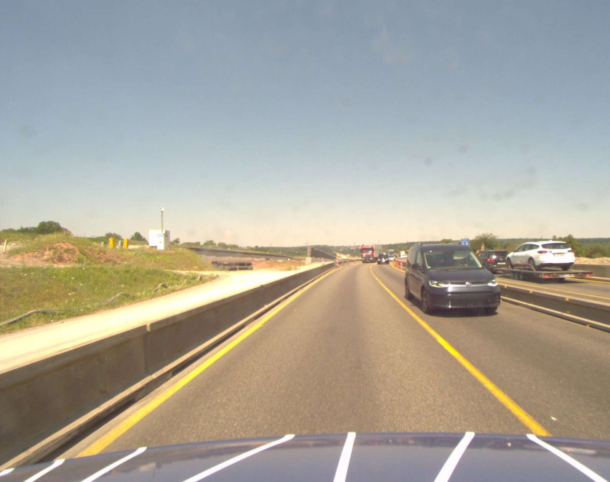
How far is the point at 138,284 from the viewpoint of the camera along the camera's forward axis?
78.8 ft

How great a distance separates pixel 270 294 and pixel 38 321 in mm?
6606

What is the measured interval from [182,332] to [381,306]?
687 cm

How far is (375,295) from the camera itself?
13684 mm

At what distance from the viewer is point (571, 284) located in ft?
47.9

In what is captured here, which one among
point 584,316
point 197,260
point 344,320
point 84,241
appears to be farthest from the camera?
point 197,260

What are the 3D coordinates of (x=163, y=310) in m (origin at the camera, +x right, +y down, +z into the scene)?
(-4.74, 2.41, 12.74)

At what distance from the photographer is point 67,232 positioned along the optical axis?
34906 millimetres

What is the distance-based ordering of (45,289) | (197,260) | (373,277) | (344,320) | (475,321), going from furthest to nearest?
(197,260) → (373,277) → (45,289) → (344,320) → (475,321)

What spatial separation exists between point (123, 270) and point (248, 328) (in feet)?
65.1

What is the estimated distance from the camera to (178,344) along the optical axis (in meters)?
5.24

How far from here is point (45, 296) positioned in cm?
1610

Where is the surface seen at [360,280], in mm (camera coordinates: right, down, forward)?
(3637, 2506, 21460)

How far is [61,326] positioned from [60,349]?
4193 millimetres

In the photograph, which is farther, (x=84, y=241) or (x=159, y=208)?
(x=159, y=208)

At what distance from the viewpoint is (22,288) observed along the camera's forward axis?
1643cm

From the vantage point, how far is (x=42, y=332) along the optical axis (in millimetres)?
9945

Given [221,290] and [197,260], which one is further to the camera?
[197,260]

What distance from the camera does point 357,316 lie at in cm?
927

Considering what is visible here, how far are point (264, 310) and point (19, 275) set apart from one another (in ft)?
44.8

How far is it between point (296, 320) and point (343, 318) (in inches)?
48.4

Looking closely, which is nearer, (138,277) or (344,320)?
(344,320)

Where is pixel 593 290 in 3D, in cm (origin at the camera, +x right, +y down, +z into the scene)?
(1156, 193, 1241)
